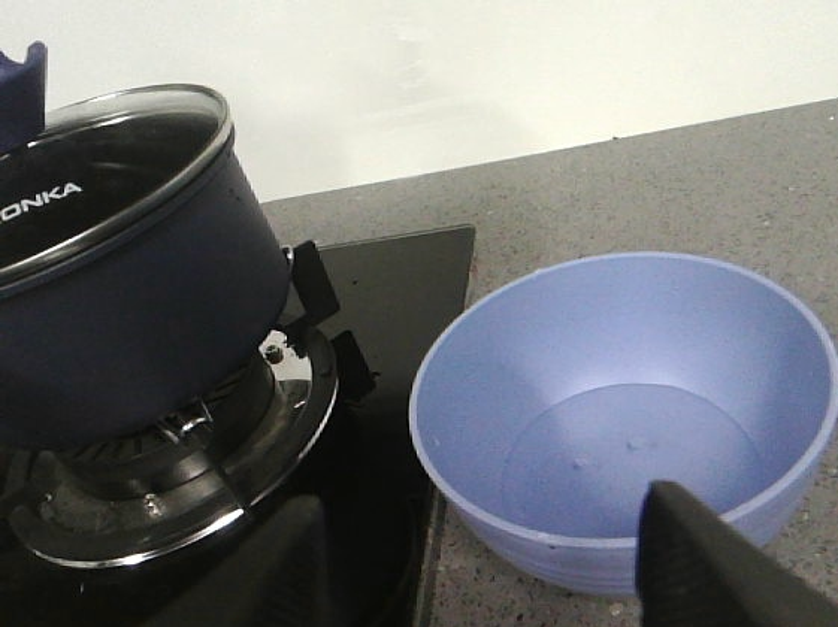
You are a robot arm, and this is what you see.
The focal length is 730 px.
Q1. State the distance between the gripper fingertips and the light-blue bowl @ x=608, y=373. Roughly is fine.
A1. 22 centimetres

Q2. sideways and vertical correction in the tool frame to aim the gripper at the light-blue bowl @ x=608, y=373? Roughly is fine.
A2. right 6 centimetres / down 6 centimetres

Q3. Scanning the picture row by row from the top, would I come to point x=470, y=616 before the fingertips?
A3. no

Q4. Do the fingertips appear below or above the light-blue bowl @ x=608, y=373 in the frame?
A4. below

